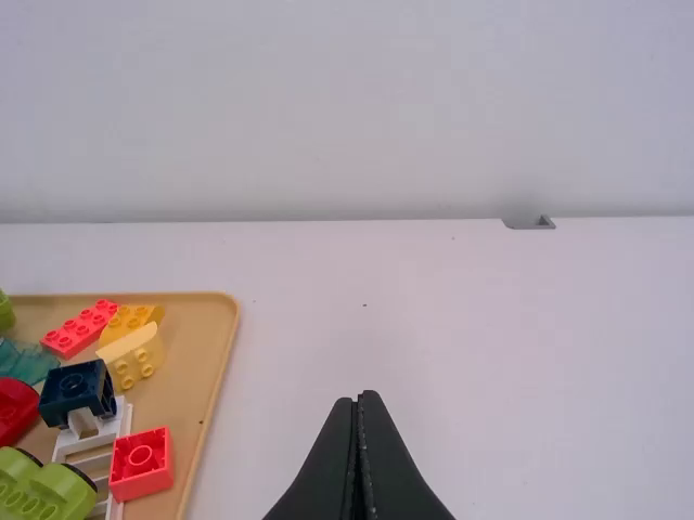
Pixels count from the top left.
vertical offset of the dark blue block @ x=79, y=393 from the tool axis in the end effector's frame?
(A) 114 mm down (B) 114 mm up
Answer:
(A)
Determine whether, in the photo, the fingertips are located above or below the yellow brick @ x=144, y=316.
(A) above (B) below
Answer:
(B)
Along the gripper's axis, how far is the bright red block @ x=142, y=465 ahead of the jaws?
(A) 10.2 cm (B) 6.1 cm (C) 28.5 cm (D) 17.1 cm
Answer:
(A)
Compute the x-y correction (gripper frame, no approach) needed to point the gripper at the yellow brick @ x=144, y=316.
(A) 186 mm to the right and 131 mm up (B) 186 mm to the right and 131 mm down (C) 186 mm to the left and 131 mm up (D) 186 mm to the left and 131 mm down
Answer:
(D)
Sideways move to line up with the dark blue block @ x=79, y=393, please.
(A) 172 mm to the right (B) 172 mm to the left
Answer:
(B)
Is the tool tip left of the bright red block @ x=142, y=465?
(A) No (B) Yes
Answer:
(A)
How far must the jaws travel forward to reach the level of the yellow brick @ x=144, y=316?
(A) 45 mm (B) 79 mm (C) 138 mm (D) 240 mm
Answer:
(D)
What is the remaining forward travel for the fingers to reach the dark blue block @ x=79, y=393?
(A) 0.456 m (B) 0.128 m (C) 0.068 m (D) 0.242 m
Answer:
(B)
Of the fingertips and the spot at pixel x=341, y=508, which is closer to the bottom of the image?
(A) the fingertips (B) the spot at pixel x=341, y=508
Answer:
(B)
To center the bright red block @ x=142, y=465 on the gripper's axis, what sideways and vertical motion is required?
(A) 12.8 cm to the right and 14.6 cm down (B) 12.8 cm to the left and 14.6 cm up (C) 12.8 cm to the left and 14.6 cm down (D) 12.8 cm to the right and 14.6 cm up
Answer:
(C)
